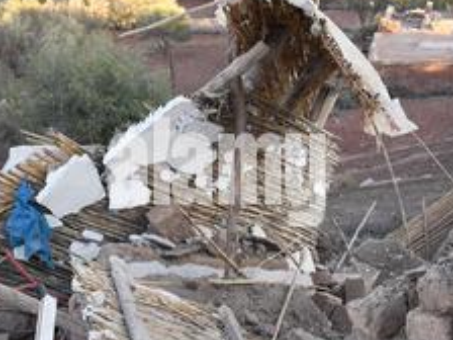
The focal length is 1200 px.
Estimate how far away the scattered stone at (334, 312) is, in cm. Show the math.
Opposite edges: (319, 291), (350, 332)
Physical size ≈ 35.4 cm
Size in the image = √((350 − 319)² + (332 − 291)²) = 51 px
Depth = focal length × physical size ÷ size in the image = 1200 × 35.4 ÷ 51 = 832.9 cm
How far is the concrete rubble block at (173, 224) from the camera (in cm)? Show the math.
Opposite edges: (146, 213), (194, 235)
Physical size ≈ 37.9 cm
Size in the image = √((194 − 146)² + (235 − 213)²) = 53 px
Depth = focal length × physical size ÷ size in the image = 1200 × 37.9 ÷ 53 = 858.1 cm
